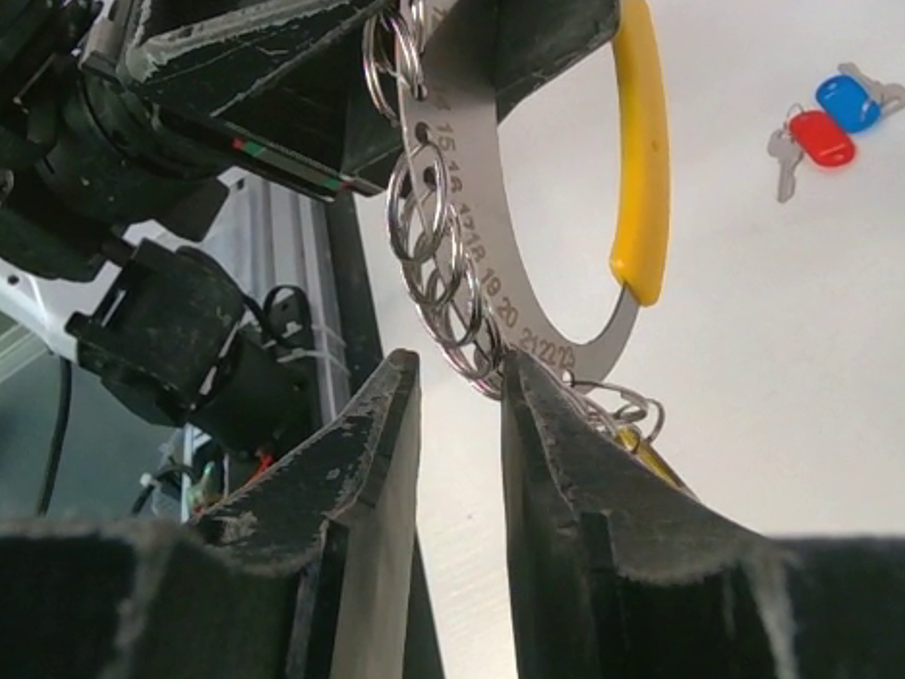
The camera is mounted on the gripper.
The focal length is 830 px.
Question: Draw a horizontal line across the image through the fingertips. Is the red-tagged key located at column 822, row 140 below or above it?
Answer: above

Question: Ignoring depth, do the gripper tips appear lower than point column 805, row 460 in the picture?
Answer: no

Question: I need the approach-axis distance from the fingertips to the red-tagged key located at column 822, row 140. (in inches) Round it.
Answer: 10

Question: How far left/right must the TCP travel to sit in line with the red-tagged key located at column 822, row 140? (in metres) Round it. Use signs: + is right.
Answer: 0.19

